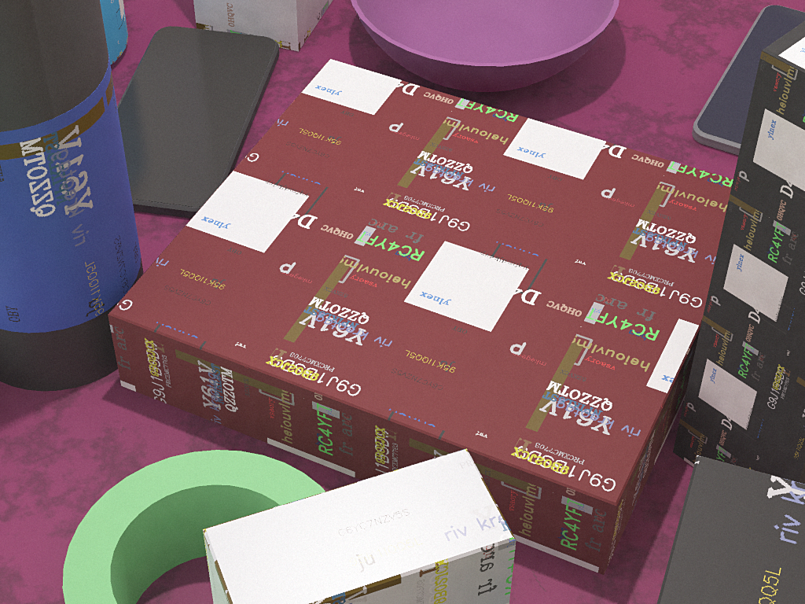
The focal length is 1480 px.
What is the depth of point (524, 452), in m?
0.61
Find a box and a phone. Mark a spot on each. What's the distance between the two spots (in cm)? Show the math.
Box: pixel (439, 301), depth ≈ 66.9 cm
Phone: pixel (190, 114), depth ≈ 82.9 cm
Offset across the image ≈ 17.2 cm
Depth offset = 82.9 - 66.9 = 16.0 cm
Total distance = √(offset across the image² + depth offset²) = √(17.2² + 16.0²) = 23.5 cm
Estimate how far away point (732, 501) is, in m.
0.43
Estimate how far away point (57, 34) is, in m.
0.57
